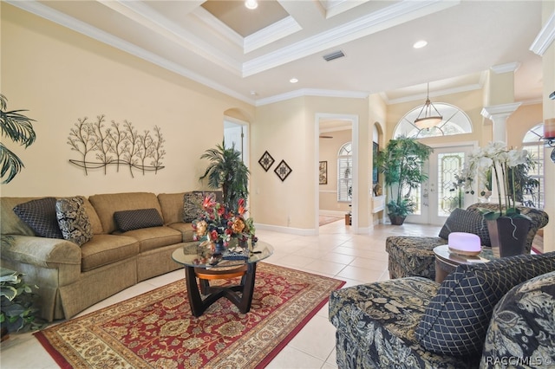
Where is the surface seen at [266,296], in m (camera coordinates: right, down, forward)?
(-0.11, 1.16, 2.47)

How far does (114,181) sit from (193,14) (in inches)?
99.7

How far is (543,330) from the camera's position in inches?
23.5

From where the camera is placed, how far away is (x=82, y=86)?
305 centimetres

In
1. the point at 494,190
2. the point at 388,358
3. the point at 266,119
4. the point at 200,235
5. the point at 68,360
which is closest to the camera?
the point at 388,358

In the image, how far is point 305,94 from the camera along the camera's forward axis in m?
5.30

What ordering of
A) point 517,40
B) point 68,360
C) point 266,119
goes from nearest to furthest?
point 68,360, point 517,40, point 266,119

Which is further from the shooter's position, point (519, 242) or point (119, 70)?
point (119, 70)

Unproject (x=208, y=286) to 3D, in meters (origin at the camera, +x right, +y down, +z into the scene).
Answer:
(-0.72, 1.07, 2.50)

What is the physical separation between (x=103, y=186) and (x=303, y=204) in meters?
3.66

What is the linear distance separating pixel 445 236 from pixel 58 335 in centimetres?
387

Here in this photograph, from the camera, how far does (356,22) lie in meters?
3.19

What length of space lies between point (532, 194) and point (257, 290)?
6767 mm

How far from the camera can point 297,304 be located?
2.33 metres

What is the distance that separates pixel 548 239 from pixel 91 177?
5.35m

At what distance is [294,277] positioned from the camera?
2.98m

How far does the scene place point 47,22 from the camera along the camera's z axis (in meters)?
2.75

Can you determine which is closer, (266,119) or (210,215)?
(210,215)

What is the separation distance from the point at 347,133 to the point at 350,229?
3.87 m

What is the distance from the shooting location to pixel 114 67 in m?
3.36

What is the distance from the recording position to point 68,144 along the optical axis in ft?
9.61

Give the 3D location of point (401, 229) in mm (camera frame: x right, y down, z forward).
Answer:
(3073, 1132, 5949)

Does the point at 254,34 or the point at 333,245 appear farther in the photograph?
the point at 333,245
